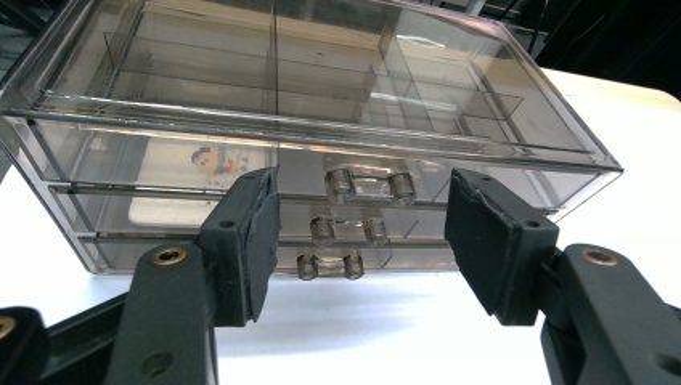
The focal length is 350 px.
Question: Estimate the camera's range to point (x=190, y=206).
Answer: Point (x=190, y=206) appears at a camera distance of 14 centimeters.

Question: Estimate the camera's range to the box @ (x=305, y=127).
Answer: The box @ (x=305, y=127) appears at a camera distance of 12 centimeters.

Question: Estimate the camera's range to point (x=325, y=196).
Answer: Point (x=325, y=196) appears at a camera distance of 14 centimeters.

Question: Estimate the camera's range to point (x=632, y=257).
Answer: Point (x=632, y=257) appears at a camera distance of 27 centimeters.

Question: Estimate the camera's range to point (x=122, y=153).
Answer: Point (x=122, y=153) appears at a camera distance of 11 centimeters.

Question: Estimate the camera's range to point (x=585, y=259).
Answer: Point (x=585, y=259) appears at a camera distance of 7 centimeters.

